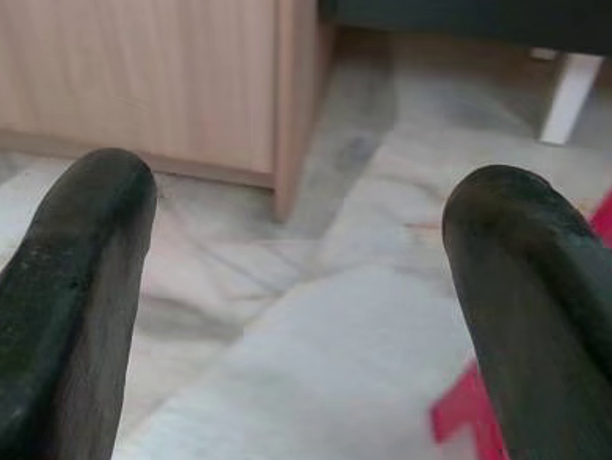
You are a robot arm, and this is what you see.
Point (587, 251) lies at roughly 7.8 centimeters from the camera.
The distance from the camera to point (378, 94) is 104.6 centimeters.
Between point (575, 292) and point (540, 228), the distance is 1.3 centimeters.
